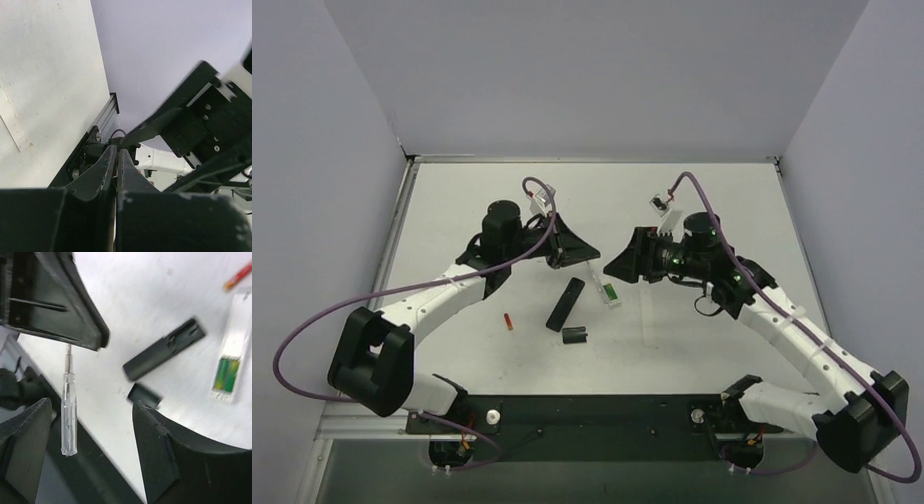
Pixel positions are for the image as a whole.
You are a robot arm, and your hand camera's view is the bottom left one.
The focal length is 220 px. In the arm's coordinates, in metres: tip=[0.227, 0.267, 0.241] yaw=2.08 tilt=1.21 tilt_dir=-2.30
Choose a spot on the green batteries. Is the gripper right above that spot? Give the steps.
Green batteries: at (225, 373)
Where the gripper would land: (194, 416)
Gap right in the picture ≈ 0.050 m
Gap up in the picture ≈ 0.053 m
Picture right, in the arm's axes = (cos(yaw), sin(yaw)) = (cos(2.08), sin(2.08)) = (-0.487, 0.873)
Picture up, in the arm's axes = (-sin(yaw), cos(yaw)) = (-0.873, -0.487)
Move = gap right * picture right + gap up * picture up = 0.050 * (-0.487, 0.873) + 0.053 * (-0.873, -0.487) = (-0.071, 0.018) m
Goal = tip + move = (0.227, 0.267) + (-0.071, 0.018) = (0.156, 0.285) m
Length of the move = sqrt((-0.071)^2 + 0.018^2) = 0.073 m
Lined up (within 0.02 m)? 0.073 >= 0.02, so no
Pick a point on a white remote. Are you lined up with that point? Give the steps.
White remote: at (241, 319)
Where the gripper would land: (194, 416)
Gap right in the picture ≈ 0.078 m
Gap up in the picture ≈ 0.121 m
Picture right, in the arm's axes = (cos(yaw), sin(yaw)) = (cos(2.08), sin(2.08)) = (-0.487, 0.873)
Picture up, in the arm's axes = (-sin(yaw), cos(yaw)) = (-0.873, -0.487)
Move = gap right * picture right + gap up * picture up = 0.078 * (-0.487, 0.873) + 0.121 * (-0.873, -0.487) = (-0.144, 0.009) m
Goal = tip + move = (0.227, 0.267) + (-0.144, 0.009) = (0.083, 0.276) m
Length of the move = sqrt((-0.144)^2 + 0.009^2) = 0.144 m
Lined up (within 0.02 m)? 0.144 >= 0.02, so no
